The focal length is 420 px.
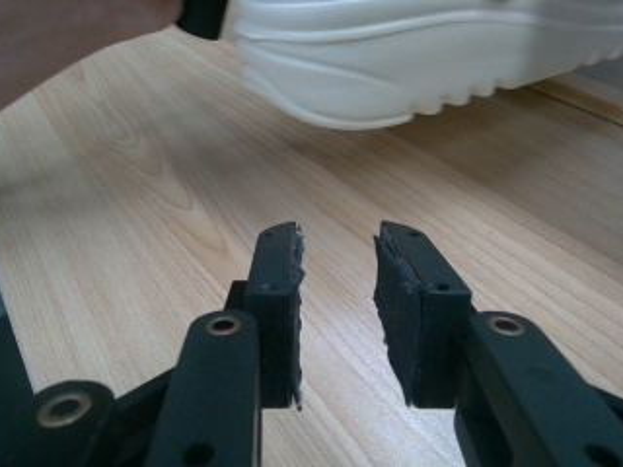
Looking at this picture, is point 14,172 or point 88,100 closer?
point 14,172

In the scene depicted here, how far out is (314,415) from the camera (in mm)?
159

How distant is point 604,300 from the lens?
18.1 cm

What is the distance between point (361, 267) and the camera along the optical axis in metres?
0.20

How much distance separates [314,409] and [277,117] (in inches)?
7.58

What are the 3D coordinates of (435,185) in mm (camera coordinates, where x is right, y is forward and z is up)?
(67, 232, 26)

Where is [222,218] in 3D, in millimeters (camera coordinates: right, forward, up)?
(-48, 228, 8)

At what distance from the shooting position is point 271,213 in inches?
8.98

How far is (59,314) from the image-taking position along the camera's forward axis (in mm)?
197

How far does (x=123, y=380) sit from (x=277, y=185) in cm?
12.6

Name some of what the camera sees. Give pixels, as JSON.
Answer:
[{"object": "forearm", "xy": [8, 59]}]

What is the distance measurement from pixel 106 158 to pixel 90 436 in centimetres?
25.5

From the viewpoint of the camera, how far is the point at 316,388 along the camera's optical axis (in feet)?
0.54

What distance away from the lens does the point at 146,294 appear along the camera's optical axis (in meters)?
0.20

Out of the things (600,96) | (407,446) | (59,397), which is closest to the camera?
(59,397)

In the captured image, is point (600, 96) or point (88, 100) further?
point (88, 100)

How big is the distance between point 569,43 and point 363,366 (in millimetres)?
168

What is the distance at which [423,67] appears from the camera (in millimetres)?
174
